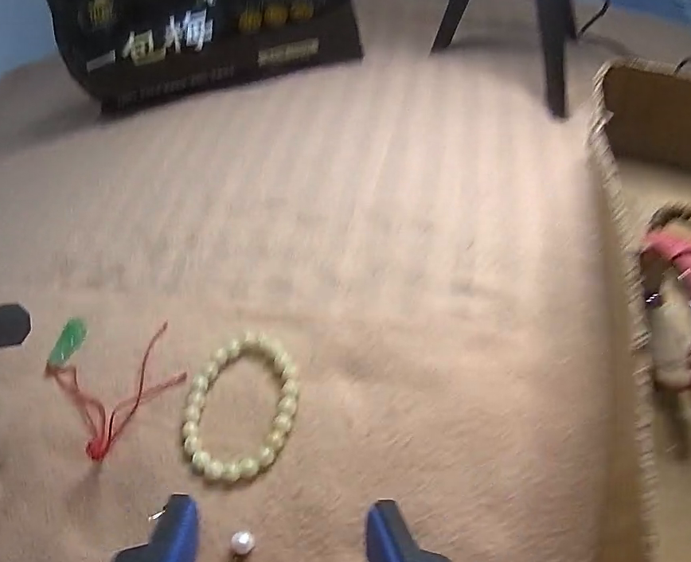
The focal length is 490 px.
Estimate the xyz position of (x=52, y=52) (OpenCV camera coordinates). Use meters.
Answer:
(-0.443, -0.400, 0.631)

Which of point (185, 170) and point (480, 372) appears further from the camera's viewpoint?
point (185, 170)

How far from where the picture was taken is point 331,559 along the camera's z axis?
0.525 ft

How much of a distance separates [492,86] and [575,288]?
0.181 metres

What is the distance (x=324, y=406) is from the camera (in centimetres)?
19.8

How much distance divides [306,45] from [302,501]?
32.7 cm

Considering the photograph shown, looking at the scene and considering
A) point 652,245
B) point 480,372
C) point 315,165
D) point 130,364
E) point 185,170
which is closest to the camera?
point 652,245

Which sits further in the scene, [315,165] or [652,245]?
[315,165]

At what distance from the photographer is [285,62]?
1.202 feet

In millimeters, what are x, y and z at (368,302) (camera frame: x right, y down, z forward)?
(10, 10, 226)

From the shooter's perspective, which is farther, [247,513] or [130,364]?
[130,364]

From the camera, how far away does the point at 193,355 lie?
0.736ft

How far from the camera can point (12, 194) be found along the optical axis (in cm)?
36.0

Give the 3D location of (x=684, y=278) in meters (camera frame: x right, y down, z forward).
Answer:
(0.120, -0.008, 0.143)

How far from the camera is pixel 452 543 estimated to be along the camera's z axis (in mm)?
157

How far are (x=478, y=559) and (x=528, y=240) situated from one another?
0.151 m

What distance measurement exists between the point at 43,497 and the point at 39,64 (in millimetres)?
611

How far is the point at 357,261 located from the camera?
24.2cm

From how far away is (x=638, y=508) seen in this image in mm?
107

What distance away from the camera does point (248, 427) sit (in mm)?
198

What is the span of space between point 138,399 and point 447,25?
0.353 m

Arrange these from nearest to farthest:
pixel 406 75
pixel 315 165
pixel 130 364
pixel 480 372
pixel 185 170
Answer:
pixel 480 372 < pixel 130 364 < pixel 315 165 < pixel 185 170 < pixel 406 75

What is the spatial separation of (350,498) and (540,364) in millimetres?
97
